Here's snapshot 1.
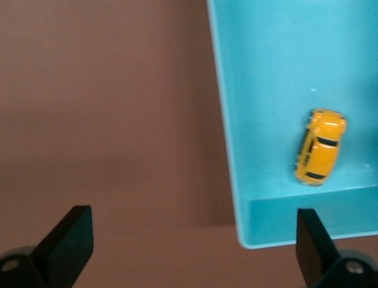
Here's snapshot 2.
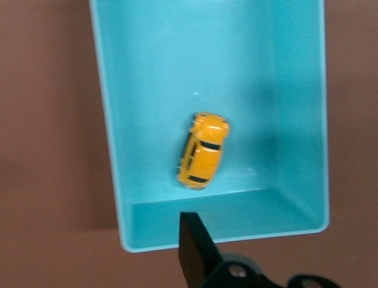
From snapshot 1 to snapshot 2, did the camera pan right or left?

right

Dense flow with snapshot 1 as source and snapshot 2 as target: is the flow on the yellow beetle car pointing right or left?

left

